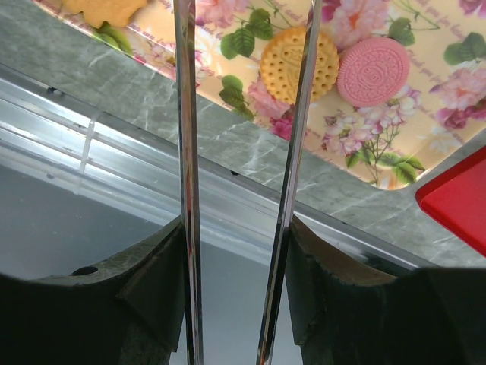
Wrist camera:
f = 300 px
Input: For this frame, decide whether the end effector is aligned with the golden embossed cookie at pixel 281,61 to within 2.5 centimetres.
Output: no
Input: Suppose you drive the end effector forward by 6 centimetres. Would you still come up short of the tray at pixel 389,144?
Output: yes
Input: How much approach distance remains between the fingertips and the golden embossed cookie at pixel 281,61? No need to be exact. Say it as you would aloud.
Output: nine centimetres
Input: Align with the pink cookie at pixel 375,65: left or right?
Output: right
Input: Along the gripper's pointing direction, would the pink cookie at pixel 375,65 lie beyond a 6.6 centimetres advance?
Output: yes
